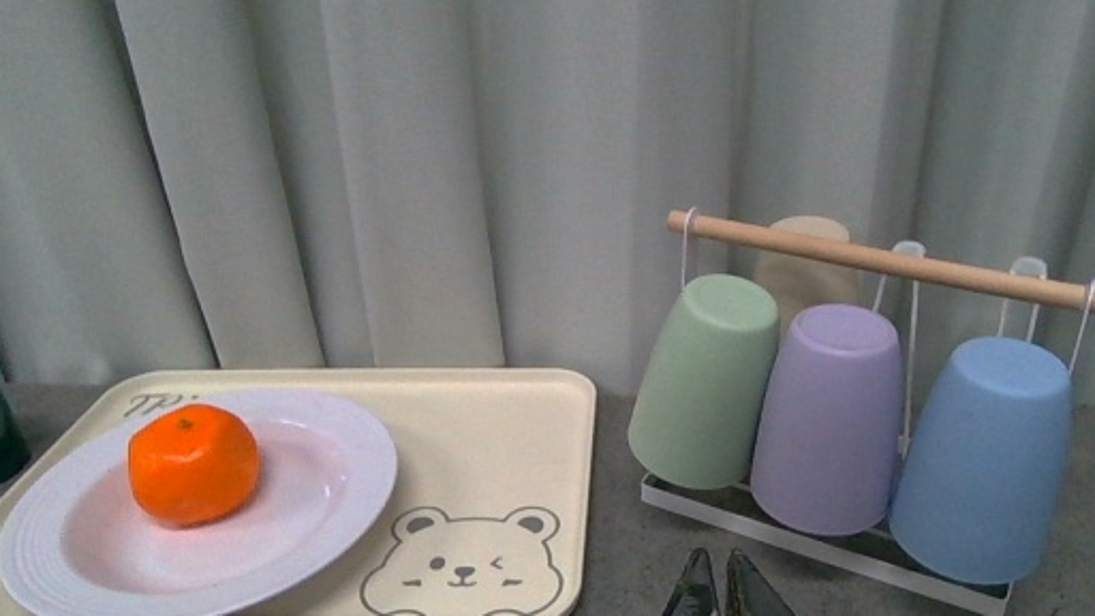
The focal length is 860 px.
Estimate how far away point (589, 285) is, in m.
0.642
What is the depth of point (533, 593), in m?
0.488
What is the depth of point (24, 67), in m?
0.549
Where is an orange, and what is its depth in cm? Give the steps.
Location: (193, 456)
Endpoints: (194, 405), (194, 525)
Size in pixels = 525 − 405 = 120 px
Physical size ≈ 7.4 cm
Distance = focal length × physical size / size in pixels = 860 × 7.4 / 120 = 53.0 cm
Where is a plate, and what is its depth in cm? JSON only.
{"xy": [84, 561], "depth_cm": 48.5}
